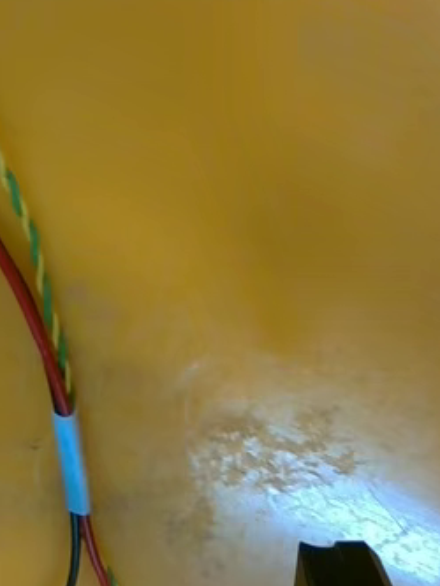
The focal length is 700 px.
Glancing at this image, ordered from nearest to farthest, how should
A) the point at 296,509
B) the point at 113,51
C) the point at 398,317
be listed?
the point at 113,51, the point at 398,317, the point at 296,509

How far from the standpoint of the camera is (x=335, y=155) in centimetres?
10.7

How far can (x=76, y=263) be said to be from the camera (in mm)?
114

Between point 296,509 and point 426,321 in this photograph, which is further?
point 296,509

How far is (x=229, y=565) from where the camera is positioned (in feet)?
0.498

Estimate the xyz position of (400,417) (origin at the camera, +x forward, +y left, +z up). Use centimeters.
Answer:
(13.3, -3.2, -2.2)

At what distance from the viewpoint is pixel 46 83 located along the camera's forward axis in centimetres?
9.9

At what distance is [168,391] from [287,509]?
3.7 cm

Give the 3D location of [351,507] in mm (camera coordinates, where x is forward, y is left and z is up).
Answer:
(144, -25, -42)

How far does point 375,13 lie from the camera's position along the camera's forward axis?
9.6 cm

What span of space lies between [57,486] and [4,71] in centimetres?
8.3

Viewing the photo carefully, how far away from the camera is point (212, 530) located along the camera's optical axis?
5.76 inches

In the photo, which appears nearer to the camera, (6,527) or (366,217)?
(366,217)

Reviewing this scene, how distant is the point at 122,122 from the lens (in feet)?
0.336

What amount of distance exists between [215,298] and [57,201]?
3.1cm

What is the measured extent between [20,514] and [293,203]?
0.086 meters

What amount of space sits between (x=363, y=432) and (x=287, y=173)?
5.3 centimetres

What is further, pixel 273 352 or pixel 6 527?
pixel 6 527

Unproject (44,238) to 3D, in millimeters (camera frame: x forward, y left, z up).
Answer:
(112, 29, 9)

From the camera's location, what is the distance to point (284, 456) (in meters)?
0.137

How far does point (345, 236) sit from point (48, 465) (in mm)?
72

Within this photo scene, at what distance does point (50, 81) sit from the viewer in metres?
0.099

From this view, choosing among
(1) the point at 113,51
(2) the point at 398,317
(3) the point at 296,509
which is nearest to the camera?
(1) the point at 113,51
